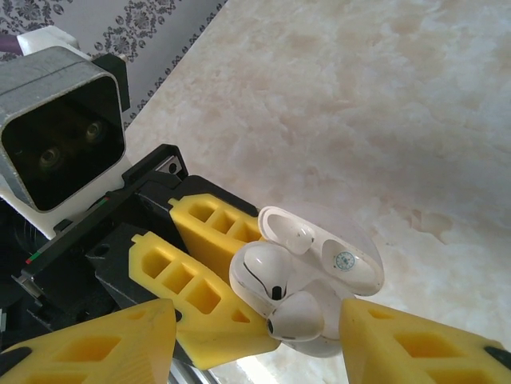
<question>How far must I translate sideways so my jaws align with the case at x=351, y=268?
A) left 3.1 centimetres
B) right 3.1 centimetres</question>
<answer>B) right 3.1 centimetres</answer>
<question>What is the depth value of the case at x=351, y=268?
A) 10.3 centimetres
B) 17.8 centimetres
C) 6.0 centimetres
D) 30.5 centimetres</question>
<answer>A) 10.3 centimetres</answer>
